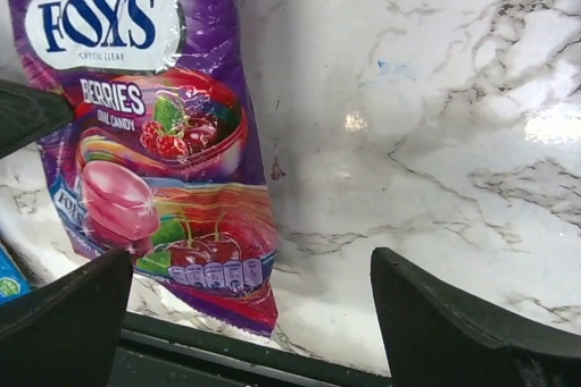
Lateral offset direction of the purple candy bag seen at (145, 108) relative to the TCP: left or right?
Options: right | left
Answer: left
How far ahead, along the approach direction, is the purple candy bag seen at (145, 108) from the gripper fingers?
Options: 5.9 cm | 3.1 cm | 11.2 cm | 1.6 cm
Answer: 5.9 cm
